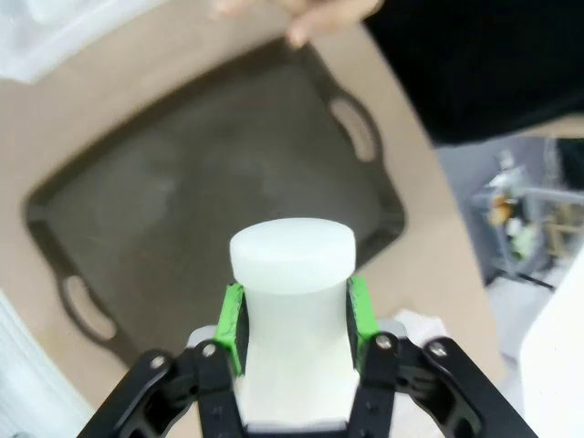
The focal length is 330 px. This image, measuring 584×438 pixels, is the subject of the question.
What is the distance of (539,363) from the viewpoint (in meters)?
0.622

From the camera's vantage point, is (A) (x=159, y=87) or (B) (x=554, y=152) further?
(B) (x=554, y=152)

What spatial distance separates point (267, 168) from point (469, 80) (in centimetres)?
31.3

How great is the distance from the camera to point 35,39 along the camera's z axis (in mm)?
270

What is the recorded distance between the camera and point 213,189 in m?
0.359

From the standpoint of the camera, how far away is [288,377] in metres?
0.131

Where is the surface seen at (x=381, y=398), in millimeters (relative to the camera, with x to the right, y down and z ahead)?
(24, 47, 79)

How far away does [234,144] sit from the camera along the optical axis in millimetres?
360

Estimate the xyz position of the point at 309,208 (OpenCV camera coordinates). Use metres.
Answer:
(0.021, -0.022, 0.394)

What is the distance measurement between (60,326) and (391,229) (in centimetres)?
43.8

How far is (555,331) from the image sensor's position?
2.055ft

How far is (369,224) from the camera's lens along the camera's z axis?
1.373 ft

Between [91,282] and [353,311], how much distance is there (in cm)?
32.9

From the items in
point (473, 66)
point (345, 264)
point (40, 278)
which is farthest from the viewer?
point (473, 66)

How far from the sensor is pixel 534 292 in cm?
138.9

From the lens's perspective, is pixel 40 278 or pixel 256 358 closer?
pixel 256 358

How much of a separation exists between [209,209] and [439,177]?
0.326 meters

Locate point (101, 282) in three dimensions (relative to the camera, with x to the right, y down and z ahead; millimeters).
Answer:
(-219, 64, 333)

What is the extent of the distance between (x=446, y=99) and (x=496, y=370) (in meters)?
0.547

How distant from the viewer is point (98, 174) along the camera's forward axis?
12.56 inches

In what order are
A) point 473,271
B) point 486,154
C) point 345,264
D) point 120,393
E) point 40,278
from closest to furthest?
point 120,393 → point 345,264 → point 40,278 → point 473,271 → point 486,154

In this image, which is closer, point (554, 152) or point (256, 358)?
point (256, 358)

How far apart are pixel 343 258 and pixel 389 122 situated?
34.5 centimetres
